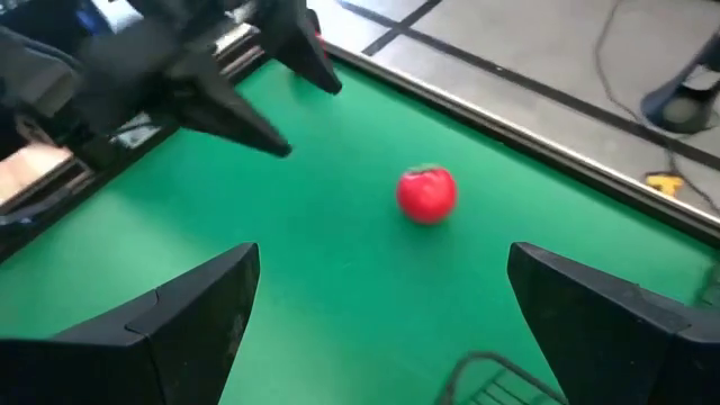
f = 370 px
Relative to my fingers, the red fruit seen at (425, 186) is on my right.
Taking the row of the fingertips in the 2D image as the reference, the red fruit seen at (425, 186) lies above it.
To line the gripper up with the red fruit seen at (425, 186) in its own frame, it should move 6.3 cm right and 6.9 cm down.
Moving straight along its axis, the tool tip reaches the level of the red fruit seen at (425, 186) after 29.0 cm.
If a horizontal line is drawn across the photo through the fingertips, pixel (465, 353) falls below it.
